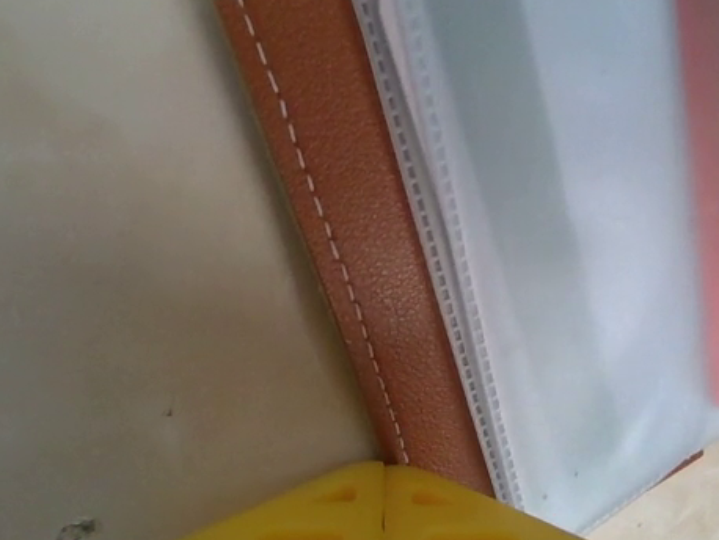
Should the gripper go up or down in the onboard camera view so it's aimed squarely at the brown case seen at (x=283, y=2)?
Up
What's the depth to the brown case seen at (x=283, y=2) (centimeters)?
Roughly 6.5 cm
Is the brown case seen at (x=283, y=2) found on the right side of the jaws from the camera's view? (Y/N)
N
